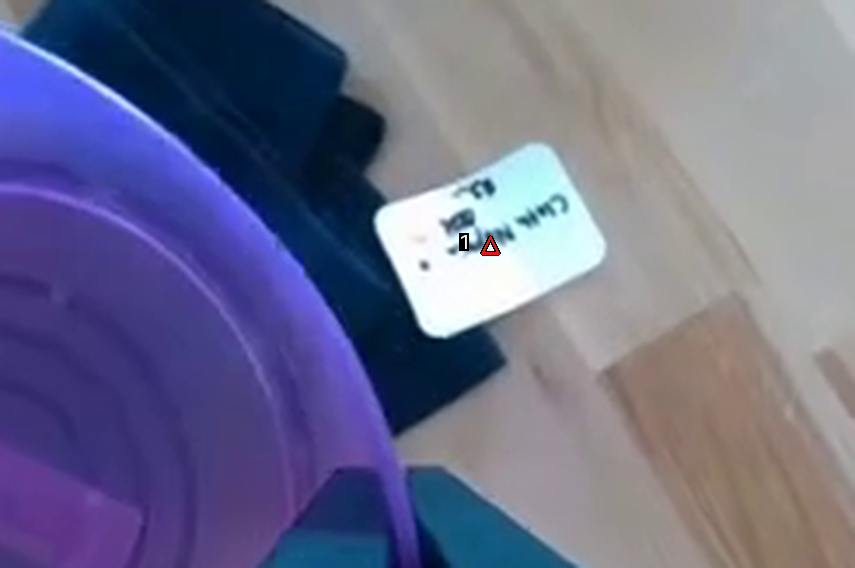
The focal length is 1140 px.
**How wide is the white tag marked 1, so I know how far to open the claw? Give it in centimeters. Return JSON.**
{"estimate_cm": 3.5}

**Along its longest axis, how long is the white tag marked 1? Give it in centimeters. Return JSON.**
{"estimate_cm": 5.0}

